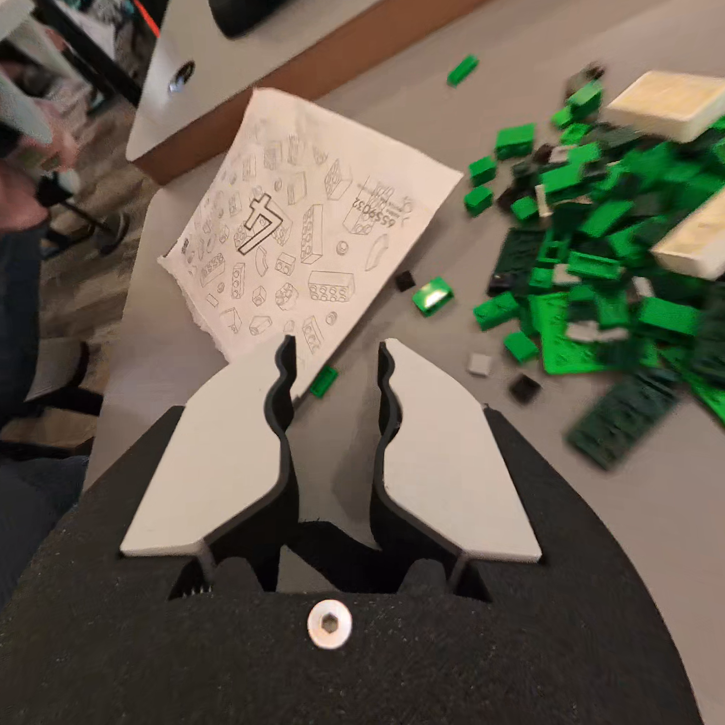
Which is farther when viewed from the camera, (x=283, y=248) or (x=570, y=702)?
(x=283, y=248)

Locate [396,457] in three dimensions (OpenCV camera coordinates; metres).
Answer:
(0.007, 0.020, 0.080)

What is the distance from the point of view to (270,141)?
226 mm

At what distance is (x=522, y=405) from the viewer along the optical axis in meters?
0.15

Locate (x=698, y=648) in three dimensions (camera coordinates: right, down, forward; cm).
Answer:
(9.3, 8.0, 11.0)

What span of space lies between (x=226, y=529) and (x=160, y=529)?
1.2cm

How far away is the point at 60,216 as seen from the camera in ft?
7.00

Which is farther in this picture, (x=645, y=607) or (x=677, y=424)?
(x=677, y=424)

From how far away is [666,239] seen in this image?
135mm

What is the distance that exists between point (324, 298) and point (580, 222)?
115 millimetres

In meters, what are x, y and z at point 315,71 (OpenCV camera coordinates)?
(-0.035, -0.201, 0.257)

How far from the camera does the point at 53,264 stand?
6.945ft

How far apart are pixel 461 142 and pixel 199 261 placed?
0.604ft

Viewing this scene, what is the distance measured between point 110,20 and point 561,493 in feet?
14.24

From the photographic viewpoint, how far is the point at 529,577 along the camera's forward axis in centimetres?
6.1

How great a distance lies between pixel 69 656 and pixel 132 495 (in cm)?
2.6

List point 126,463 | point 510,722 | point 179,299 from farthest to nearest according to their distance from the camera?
point 179,299, point 126,463, point 510,722

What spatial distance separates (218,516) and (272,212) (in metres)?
0.20

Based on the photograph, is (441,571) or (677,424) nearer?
(441,571)

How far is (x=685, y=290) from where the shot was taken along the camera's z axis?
13.4 cm

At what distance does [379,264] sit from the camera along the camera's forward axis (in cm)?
18.3

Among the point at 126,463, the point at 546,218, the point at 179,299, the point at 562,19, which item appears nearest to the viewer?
the point at 126,463

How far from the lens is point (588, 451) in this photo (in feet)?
0.43
